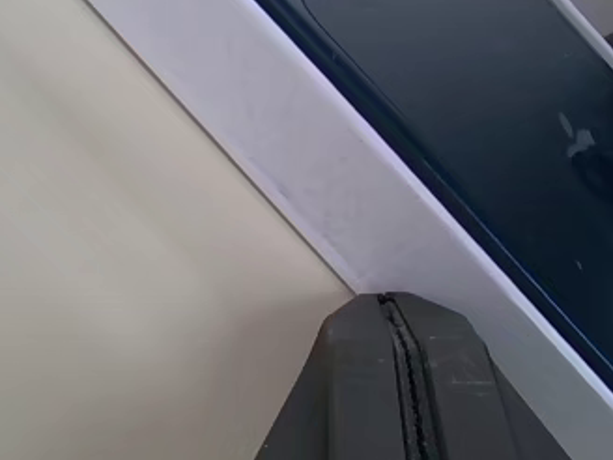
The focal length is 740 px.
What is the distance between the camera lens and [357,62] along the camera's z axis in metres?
0.096

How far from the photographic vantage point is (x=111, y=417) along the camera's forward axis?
8.4 cm

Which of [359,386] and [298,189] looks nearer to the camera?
[359,386]

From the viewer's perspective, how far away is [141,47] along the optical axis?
10.7cm

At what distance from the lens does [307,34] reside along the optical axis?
9.4 centimetres

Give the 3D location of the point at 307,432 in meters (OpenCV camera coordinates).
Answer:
(0.000, 0.019, 0.067)

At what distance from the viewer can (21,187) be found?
0.095m

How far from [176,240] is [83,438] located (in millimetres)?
30

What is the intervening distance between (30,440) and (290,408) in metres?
0.029

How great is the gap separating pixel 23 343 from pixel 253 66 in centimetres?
4.4

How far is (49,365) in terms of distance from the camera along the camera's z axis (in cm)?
8.3

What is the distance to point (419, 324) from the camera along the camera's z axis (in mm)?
80

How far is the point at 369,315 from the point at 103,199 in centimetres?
3.9

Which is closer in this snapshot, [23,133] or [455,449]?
[455,449]

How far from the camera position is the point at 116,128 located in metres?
0.104

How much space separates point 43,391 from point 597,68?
12.1cm

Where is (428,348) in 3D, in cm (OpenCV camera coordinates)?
(1.2, 1.2, 7.4)

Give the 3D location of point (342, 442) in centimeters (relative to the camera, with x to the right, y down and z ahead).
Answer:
(0.3, 1.8, 6.2)

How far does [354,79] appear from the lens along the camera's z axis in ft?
0.310
